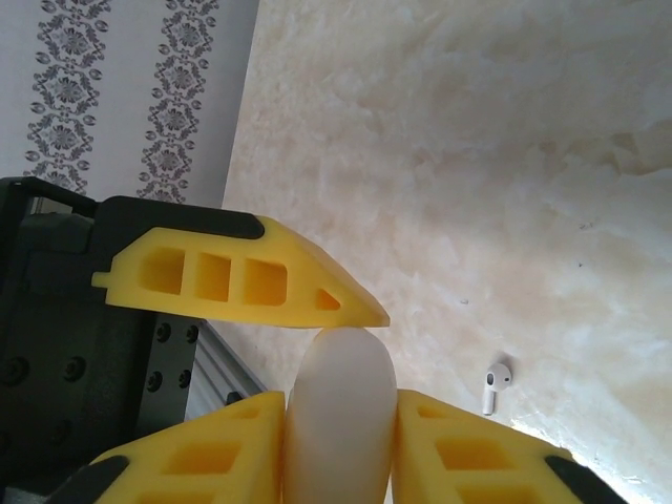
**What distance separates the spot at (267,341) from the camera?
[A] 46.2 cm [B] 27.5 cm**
[A]

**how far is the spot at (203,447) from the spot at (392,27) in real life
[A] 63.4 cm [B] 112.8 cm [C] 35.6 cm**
[C]

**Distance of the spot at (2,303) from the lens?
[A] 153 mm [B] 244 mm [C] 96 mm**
[C]

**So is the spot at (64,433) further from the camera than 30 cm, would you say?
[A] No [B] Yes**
[A]

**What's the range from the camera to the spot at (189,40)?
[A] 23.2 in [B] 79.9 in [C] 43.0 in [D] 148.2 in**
[A]

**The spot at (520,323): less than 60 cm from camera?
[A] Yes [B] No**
[A]

